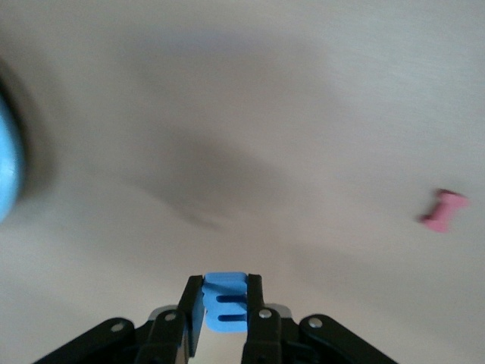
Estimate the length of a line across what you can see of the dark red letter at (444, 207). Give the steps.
Real size ≈ 3.2 cm
Endpoints: (431, 229), (454, 192)
Size in the image = √((454 - 431)² + (229 - 192)²) = 44 px
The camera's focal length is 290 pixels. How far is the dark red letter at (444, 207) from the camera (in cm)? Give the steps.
Distance from the camera = focal length · real size / size in the image = 290 · 3.2 / 44 = 21.1 cm
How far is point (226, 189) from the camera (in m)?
0.238
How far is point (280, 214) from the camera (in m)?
0.239
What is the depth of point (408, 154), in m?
0.204
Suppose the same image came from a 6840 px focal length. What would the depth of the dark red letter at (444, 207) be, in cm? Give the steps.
Distance from the camera = focal length · real size / size in the image = 6840 · 3.2 / 44 = 497.5 cm
